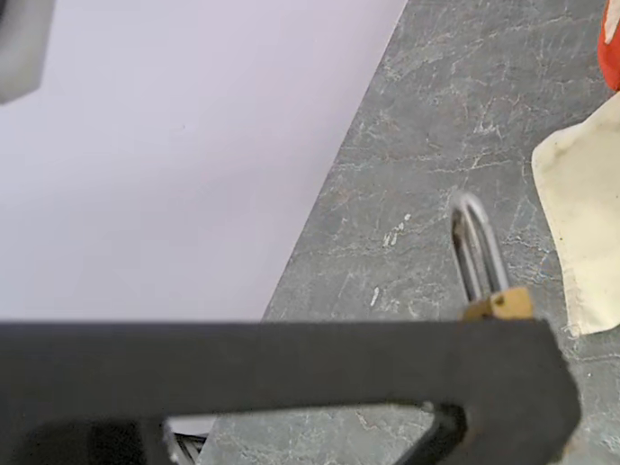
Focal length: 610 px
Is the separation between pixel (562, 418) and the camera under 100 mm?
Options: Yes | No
Yes
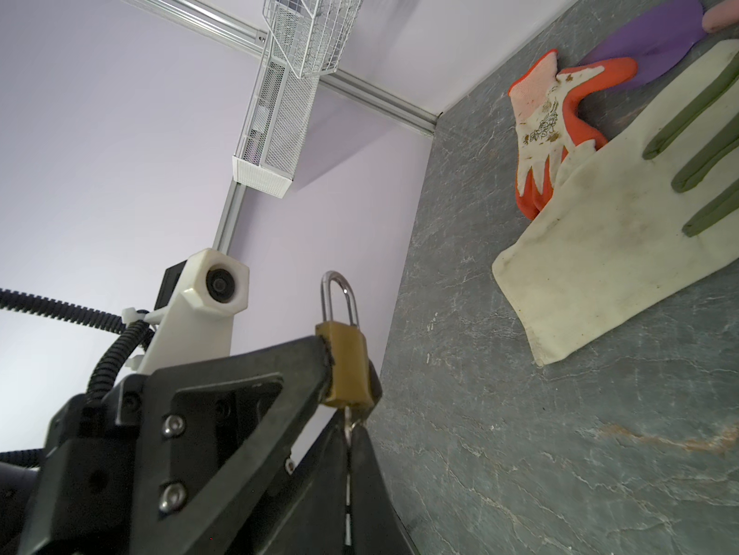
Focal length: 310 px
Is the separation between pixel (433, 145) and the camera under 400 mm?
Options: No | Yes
No
